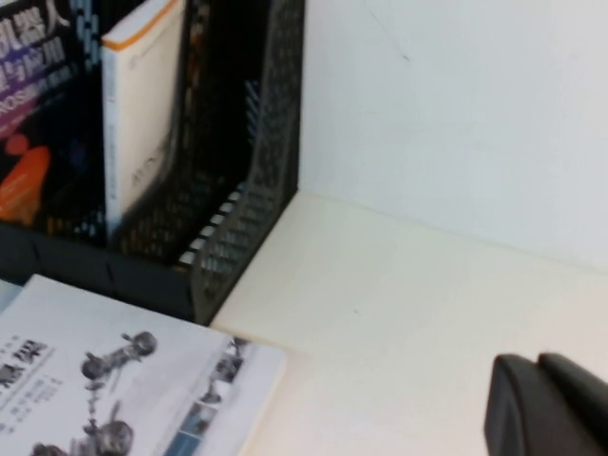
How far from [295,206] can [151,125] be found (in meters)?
0.223

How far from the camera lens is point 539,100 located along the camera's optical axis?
542 mm

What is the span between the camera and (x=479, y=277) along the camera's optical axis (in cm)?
61.6

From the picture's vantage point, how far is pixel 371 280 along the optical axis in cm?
60.9

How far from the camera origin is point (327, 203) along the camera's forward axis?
0.708 meters

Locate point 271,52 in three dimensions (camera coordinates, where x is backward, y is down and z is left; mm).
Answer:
(-532, -177, 25)

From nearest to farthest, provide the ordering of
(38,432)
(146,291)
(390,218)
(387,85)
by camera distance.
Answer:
(38,432) → (146,291) → (387,85) → (390,218)

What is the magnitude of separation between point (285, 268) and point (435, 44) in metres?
0.271

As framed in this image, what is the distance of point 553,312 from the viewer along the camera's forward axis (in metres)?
0.582

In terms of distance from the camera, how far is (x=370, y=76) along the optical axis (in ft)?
1.941

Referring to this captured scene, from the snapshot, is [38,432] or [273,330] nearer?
[38,432]

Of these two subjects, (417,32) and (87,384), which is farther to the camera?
(417,32)

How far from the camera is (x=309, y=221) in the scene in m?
0.680

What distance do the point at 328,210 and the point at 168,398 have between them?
1.050 ft

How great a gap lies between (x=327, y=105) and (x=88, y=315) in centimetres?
33.1

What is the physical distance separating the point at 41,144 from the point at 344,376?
0.379m

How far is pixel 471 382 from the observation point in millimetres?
516

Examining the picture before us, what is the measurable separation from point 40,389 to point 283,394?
20.0 centimetres

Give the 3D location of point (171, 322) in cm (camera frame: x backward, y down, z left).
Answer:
(-51.9, 7.2, 11.5)

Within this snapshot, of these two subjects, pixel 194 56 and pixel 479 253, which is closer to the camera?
pixel 194 56

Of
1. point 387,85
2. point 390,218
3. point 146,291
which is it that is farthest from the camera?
point 390,218

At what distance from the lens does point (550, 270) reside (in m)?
0.627

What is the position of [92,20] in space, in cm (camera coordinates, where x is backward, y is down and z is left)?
(-59.3, -23.0, 21.2)
